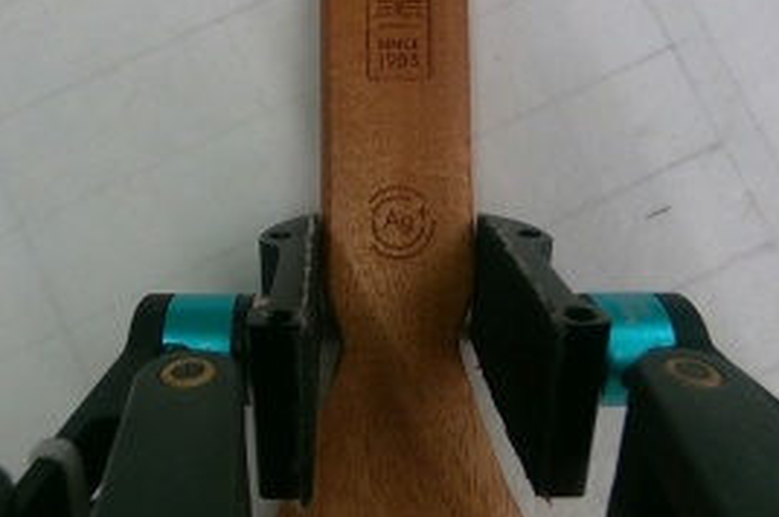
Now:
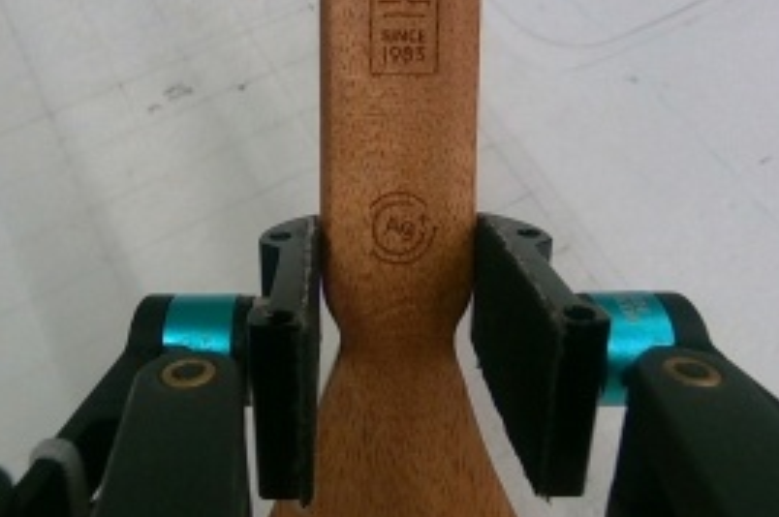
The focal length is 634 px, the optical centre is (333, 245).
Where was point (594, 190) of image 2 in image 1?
out of view
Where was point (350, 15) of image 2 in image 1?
moved
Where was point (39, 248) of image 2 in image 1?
out of view
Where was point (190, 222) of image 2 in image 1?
[107, 62]
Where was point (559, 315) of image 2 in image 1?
on the gripper
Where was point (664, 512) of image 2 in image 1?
on the gripper
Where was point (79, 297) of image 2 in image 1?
out of view
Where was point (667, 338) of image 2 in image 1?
on the gripper
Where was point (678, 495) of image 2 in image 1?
on the gripper
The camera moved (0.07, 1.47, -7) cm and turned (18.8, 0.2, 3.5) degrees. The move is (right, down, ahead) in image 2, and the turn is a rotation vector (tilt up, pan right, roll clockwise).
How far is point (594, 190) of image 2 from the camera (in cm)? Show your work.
Same point in image 1: out of view, so can't triangulate
Depth ≈ 19.0 cm
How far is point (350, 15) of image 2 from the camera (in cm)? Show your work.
Same point in image 1: it moved, so can't triangulate
Depth ≈ 9.1 cm
